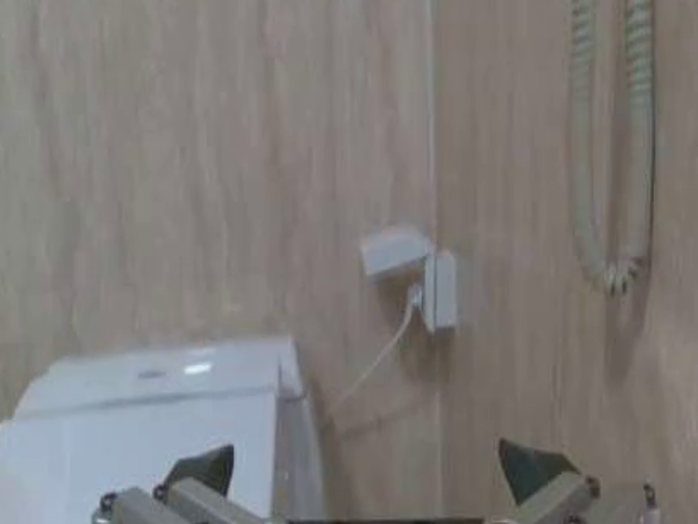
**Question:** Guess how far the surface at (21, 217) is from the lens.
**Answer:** 1008 millimeters.

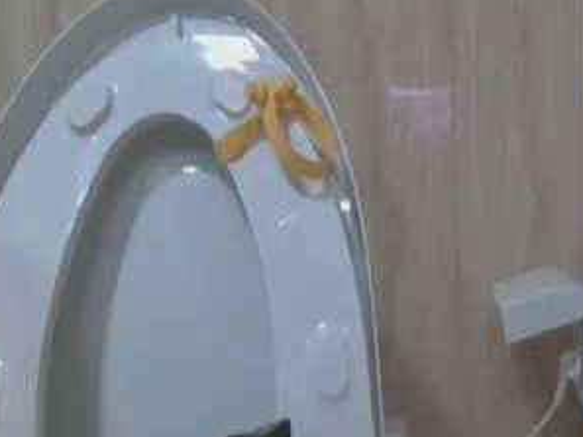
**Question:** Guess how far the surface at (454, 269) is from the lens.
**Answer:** 867 millimeters.

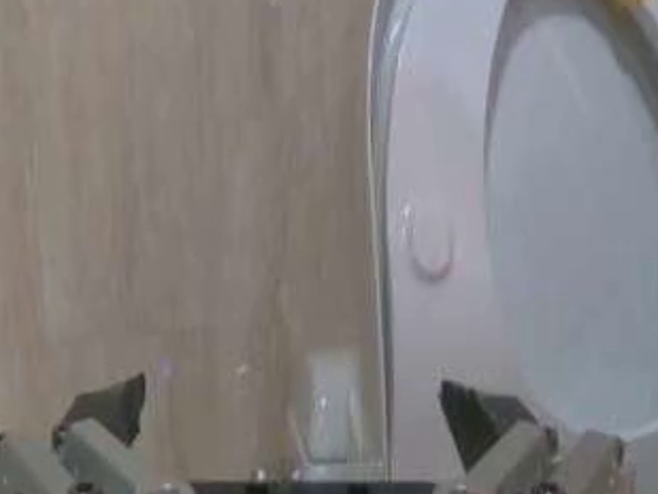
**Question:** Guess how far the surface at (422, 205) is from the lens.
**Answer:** 543 millimeters.

